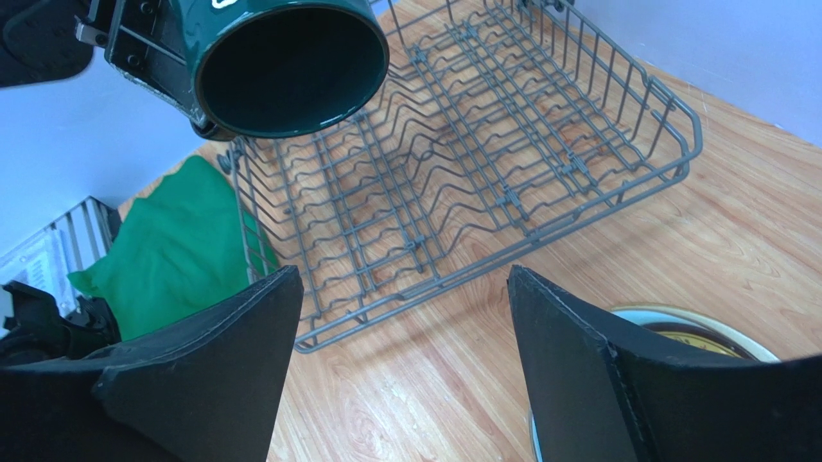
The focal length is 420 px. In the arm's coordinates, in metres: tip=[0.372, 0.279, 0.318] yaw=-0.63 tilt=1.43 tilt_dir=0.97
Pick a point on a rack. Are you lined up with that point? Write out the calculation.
Rack: pixel (517, 133)
Going straight down, the gripper lands at: (483, 403)
Gap right in the picture ≈ 0.077 m
Gap up in the picture ≈ 0.315 m
Picture right, in the arm's axes = (cos(yaw), sin(yaw)) = (cos(-0.63), sin(-0.63)) = (0.808, -0.589)
Picture up, in the arm's axes = (-sin(yaw), cos(yaw)) = (0.589, 0.808)
Move = gap right × picture right + gap up × picture up = 0.077 × (0.808, -0.589) + 0.315 × (0.589, 0.808) = (0.248, 0.209) m
Goal = tip + move = (0.372, 0.279) + (0.248, 0.209) = (0.620, 0.488) m
Length of the move = √(0.248² + 0.209²) = 0.324 m
Lined up (within 0.02 m)? 0.324 ≥ 0.02, so no
